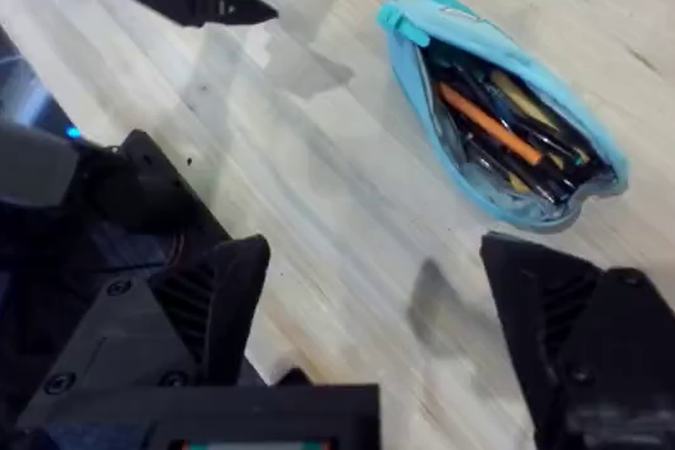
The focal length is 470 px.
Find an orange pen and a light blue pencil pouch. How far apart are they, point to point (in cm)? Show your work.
Orange pen: pixel (507, 137), depth ≈ 35.7 cm
Light blue pencil pouch: pixel (422, 21), depth ≈ 34.1 cm
Gap in the image plane ≈ 10.6 cm
Depth gap = 35.7 − 34.1 = 1.6 cm
Distance = √(gap in the image plane² + depth gap²) = √(10.6² + 1.6²) = 10.7 cm
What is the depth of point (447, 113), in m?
0.37
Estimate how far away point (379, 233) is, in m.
0.44
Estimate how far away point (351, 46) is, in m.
0.47
